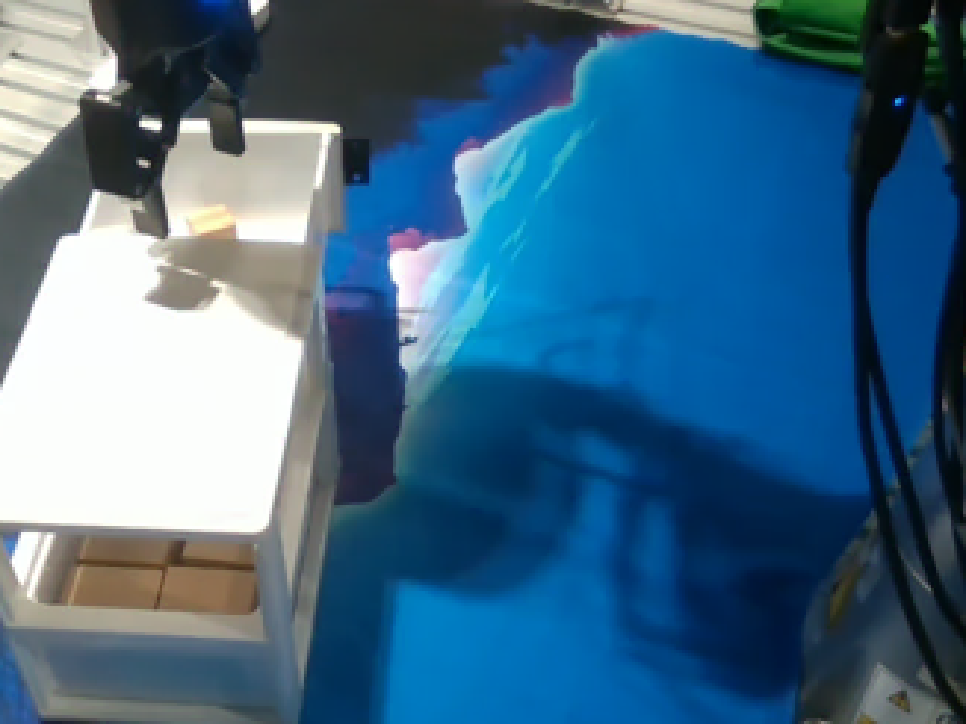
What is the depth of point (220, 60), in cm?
77.6
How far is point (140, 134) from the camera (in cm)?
75.6
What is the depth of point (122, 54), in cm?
72.3
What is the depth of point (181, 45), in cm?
71.7
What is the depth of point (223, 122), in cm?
83.8
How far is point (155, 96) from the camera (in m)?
0.739
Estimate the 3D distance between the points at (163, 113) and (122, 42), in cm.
4.6
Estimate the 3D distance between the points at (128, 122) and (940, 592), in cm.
48.1
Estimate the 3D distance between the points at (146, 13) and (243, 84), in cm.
12.4
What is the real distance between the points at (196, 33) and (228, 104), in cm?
11.0
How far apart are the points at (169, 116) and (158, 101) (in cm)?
1.0
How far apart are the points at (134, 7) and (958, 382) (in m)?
0.465
